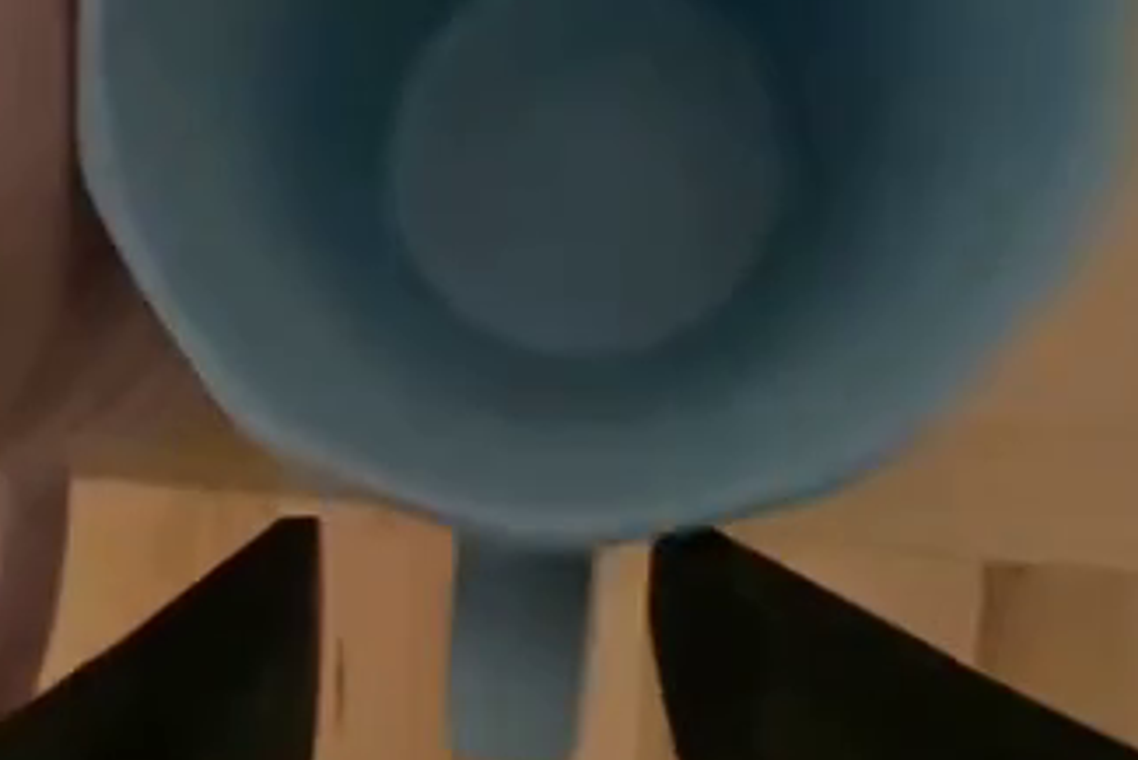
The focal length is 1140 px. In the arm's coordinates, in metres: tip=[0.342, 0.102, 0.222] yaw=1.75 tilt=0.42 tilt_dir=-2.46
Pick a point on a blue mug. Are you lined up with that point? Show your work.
Blue mug: pixel (607, 127)
Going straight down, the gripper lands at: (569, 503)
Gap right in the picture ≈ 0.008 m
Gap up in the picture ≈ 0.051 m
Picture right, in the arm's axes = (cos(yaw), sin(yaw)) = (cos(1.75), sin(1.75)) = (-0.178, 0.984)
Picture up, in the arm's axes = (-sin(yaw), cos(yaw)) = (-0.984, -0.178)
Move = gap right × picture right + gap up × picture up = 0.008 × (-0.178, 0.984) + 0.051 × (-0.984, -0.178) = (-0.052, -0.001) m
Goal = tip + move = (0.342, 0.102) + (-0.052, -0.001) = (0.290, 0.101) m
Length of the move = √((-0.052)² + (-0.001)²) = 0.052 m
Lined up (within 0.02 m)? 0.052 ≥ 0.02, so no
